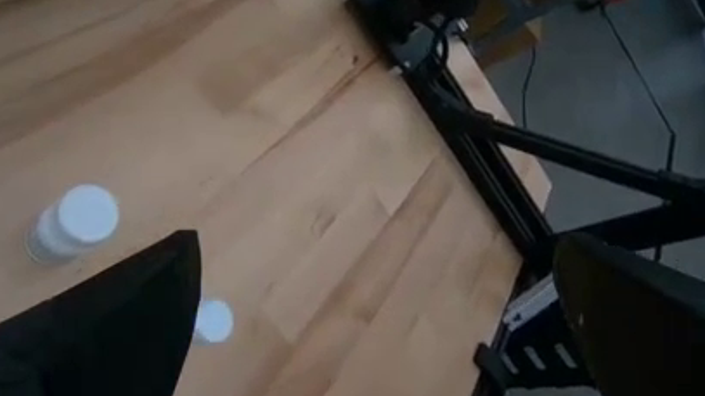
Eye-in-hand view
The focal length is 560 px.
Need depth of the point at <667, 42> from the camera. about 5.043 m
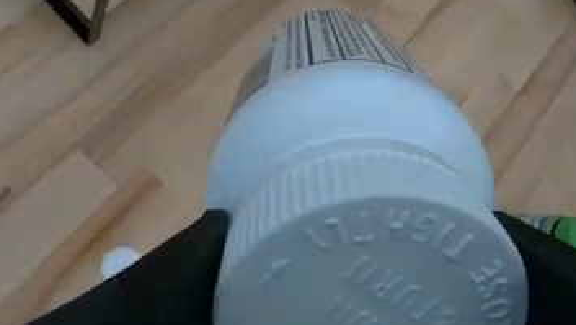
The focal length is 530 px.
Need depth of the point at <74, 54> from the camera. about 0.404 m
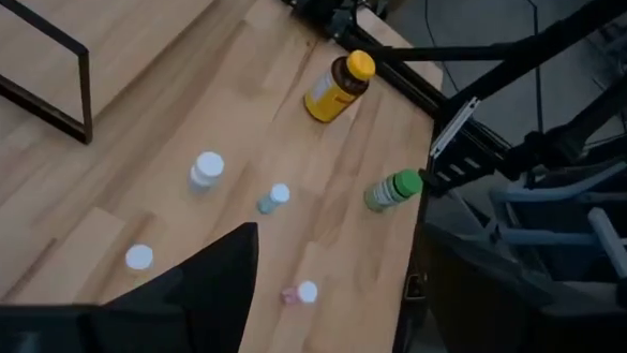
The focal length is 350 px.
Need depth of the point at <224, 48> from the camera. about 0.590 m
